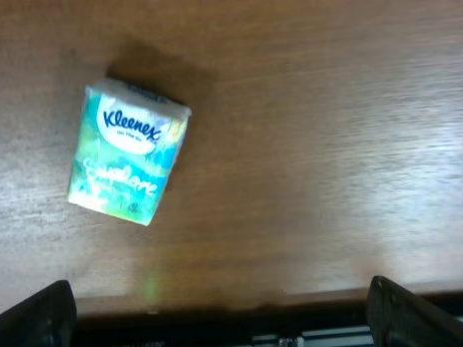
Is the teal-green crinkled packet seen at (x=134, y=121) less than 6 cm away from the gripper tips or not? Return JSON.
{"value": false}
